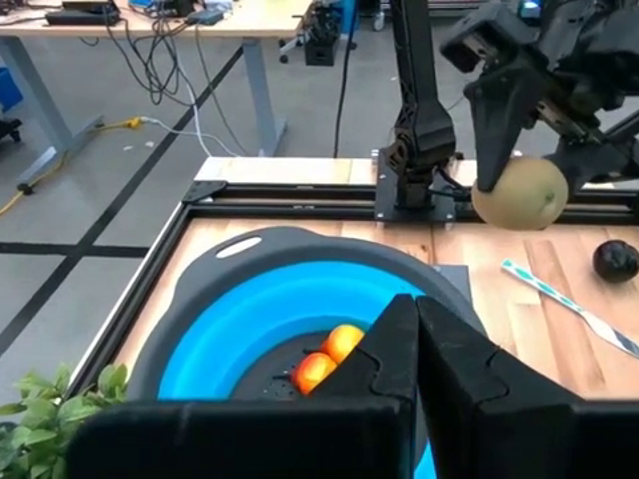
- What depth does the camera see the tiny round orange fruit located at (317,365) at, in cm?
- I'd estimate 30.2 cm.
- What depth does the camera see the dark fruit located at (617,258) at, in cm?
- I'd estimate 56.5 cm.
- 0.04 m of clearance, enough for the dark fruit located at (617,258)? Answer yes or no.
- no
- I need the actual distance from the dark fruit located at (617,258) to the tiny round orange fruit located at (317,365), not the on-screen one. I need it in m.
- Estimated: 0.449 m.
